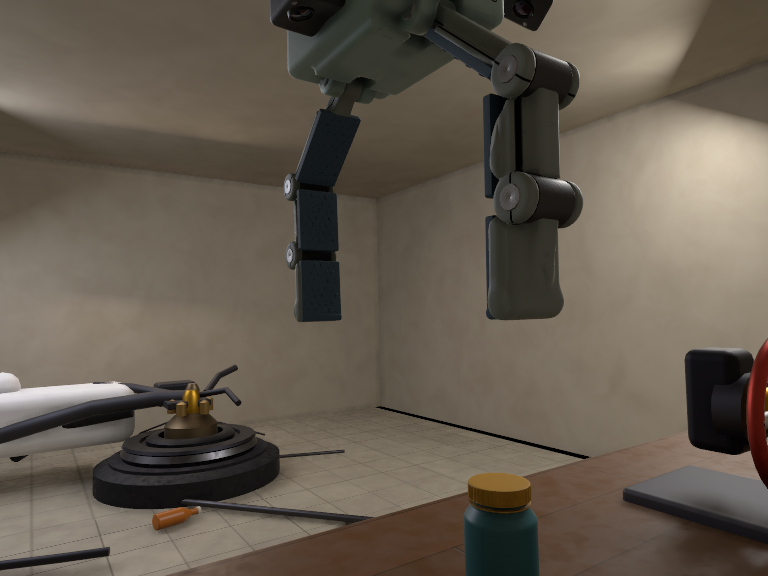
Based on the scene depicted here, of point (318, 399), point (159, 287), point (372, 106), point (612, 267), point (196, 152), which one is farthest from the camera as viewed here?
point (318, 399)

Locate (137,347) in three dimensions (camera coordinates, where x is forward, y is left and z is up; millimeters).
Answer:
(5016, 2360, -570)

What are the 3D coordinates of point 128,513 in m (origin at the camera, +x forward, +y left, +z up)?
(3.078, 1.501, -1.324)

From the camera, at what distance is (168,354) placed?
5168 millimetres

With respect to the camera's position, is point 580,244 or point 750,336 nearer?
point 750,336

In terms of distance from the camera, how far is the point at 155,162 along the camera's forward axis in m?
4.900

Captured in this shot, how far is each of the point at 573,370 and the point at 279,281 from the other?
3241 mm

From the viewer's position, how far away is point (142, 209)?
510.7 centimetres

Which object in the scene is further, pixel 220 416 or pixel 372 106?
pixel 220 416

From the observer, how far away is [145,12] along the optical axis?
2503mm

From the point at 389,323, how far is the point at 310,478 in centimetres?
290.9

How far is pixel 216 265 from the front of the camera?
17.971ft

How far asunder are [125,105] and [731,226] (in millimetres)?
4039

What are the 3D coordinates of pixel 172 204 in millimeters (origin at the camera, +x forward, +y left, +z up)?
(5265, 2125, 839)

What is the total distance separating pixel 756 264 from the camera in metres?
3.149

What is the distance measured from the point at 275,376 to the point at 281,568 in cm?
527.4

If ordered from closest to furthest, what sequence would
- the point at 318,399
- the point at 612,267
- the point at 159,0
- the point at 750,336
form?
the point at 159,0
the point at 750,336
the point at 612,267
the point at 318,399

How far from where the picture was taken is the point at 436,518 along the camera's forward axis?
2.605 ft

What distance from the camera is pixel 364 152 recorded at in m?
4.730

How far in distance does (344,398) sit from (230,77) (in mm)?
4026

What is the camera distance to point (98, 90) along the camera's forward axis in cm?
334.2

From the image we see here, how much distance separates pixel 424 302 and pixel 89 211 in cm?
342.9

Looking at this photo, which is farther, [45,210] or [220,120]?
[45,210]
